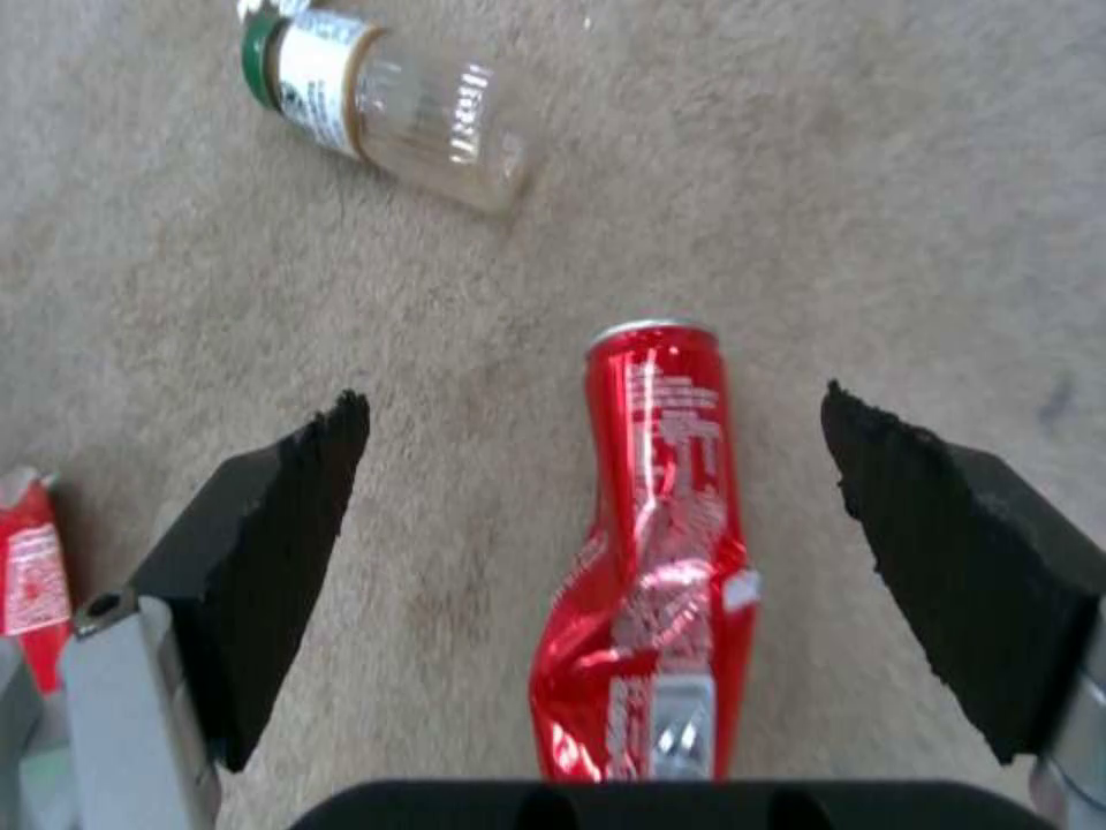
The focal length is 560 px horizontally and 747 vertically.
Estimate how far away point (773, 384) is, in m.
0.227
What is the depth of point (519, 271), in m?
0.268
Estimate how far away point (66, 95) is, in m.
0.386
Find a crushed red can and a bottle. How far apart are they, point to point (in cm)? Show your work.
Crushed red can: at (656, 542), depth ≈ 18.8 cm
Bottle: at (379, 104), depth ≈ 27.3 cm
Offset in the image plane ≈ 18.9 cm
Depth offset = 27.3 - 18.8 = 8.5 cm
Total distance = √(offset in the image plane² + depth offset²) = √(18.9² + 8.5²) = 20.7 cm
